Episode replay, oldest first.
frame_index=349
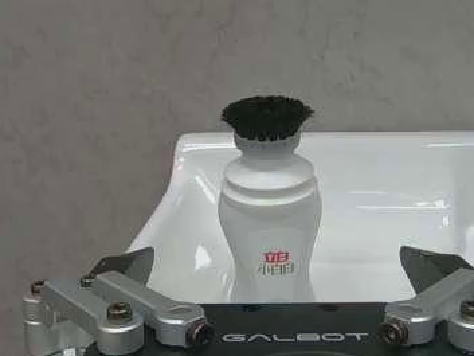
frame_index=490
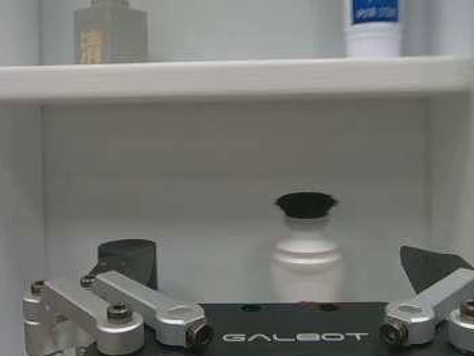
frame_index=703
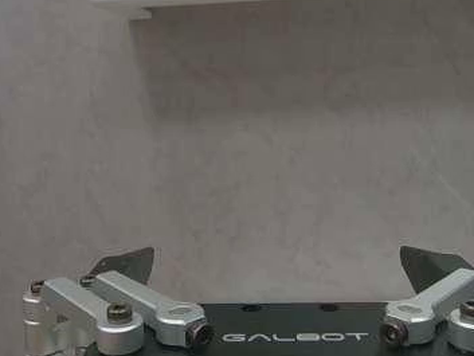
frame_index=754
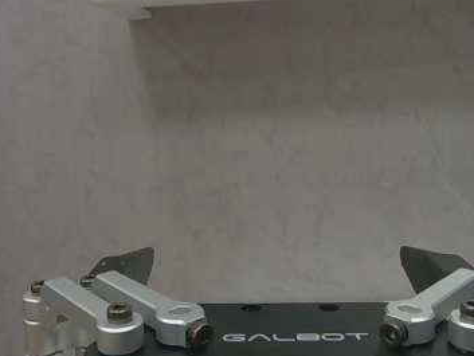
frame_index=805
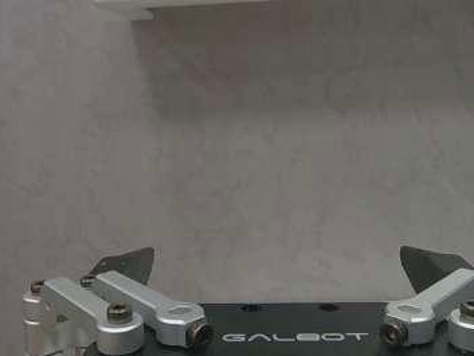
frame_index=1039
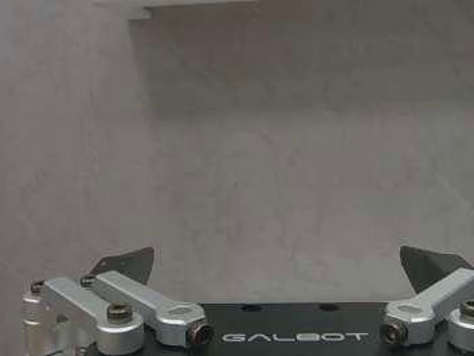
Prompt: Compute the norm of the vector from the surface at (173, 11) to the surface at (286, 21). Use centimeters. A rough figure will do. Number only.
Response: 13

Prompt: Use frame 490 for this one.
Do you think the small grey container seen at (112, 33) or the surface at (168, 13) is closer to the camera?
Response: small grey container seen at (112, 33)

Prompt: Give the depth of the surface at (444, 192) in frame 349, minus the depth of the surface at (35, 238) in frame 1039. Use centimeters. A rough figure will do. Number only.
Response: -33

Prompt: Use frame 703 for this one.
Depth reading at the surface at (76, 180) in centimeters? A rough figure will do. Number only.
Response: 69

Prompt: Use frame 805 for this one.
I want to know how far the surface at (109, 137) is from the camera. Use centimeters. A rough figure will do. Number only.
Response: 67

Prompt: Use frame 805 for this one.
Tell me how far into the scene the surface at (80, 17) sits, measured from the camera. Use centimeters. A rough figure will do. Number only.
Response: 65

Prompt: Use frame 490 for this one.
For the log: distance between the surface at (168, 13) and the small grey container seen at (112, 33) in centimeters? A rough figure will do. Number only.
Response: 7

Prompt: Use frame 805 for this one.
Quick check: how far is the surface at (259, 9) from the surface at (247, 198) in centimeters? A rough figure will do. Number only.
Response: 23

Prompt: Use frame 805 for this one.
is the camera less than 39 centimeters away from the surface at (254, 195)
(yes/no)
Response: No

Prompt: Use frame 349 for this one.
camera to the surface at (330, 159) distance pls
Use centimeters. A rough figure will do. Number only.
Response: 40

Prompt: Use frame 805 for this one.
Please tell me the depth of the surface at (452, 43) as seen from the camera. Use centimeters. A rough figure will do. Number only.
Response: 60

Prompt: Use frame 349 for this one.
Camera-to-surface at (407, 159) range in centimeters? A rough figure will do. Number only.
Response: 39

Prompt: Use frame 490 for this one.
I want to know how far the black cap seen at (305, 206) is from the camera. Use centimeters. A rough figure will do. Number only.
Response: 30

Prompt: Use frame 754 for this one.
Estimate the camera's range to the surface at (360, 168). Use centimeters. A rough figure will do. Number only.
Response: 64

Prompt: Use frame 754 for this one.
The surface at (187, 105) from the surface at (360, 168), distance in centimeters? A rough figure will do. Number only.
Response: 23

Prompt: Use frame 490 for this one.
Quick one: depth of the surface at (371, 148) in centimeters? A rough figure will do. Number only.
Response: 36

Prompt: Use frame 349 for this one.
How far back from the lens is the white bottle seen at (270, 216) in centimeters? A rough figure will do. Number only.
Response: 20

